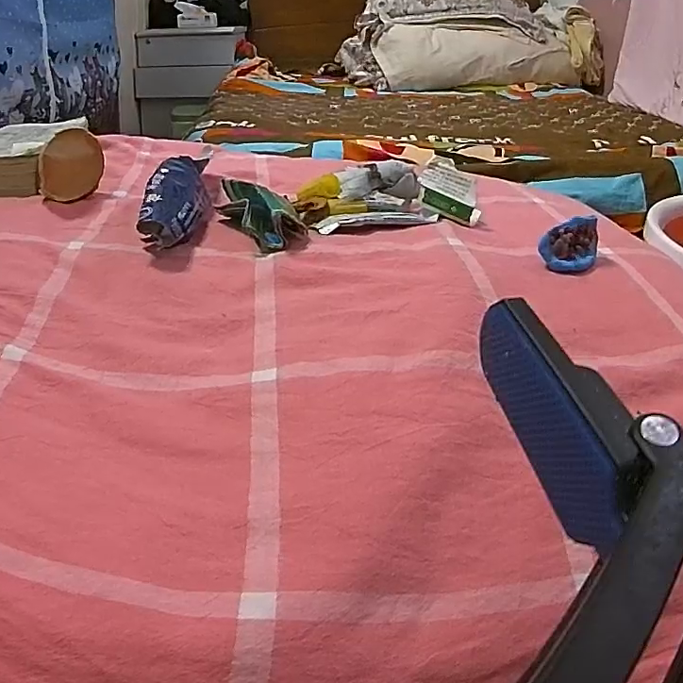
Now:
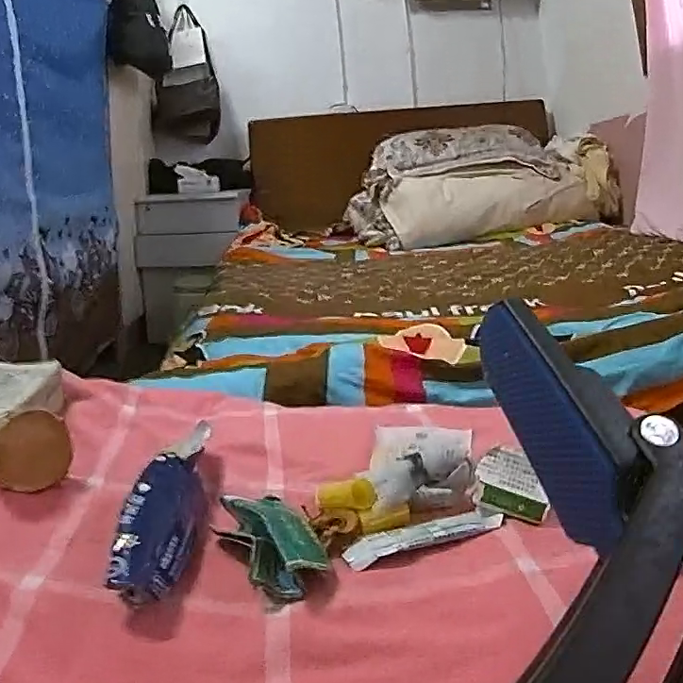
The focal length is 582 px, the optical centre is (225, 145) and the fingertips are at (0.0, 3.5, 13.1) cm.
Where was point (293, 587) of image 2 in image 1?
[277, 242]
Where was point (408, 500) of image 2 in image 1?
[365, 198]
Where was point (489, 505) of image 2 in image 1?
[428, 205]
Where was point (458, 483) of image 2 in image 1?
[407, 193]
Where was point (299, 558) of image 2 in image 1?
[280, 210]
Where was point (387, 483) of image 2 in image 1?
[350, 181]
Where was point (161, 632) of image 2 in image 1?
[177, 265]
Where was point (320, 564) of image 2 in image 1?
[296, 219]
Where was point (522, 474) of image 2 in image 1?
[455, 185]
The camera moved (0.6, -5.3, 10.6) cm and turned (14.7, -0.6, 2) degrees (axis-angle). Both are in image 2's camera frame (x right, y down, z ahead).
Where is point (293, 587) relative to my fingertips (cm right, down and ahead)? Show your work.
Match in image 1: (277, 242)
Lens distortion: too large to triangulate
Estimated depth: about 19.0 cm
Right of the camera: about 2.9 cm
Down from the camera: about 18.5 cm
From the fingertips = (right, down, depth) - fingertips = (2.9, 18.5, 19.0) - (0.0, 3.5, 13.1) = (2.9, 15.0, 5.9) cm
Between the fingers? no
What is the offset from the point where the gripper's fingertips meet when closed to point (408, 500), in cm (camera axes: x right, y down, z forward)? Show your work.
Match in image 1: (365, 198)
Lens distortion: too large to triangulate
Estimated depth: about 23.7 cm
Right of the camera: about 9.0 cm
Down from the camera: about 17.5 cm
From the fingertips = (right, down, depth) - fingertips = (9.0, 17.5, 23.7) - (0.0, 3.5, 13.1) = (9.0, 14.0, 10.6) cm
Between the fingers? no
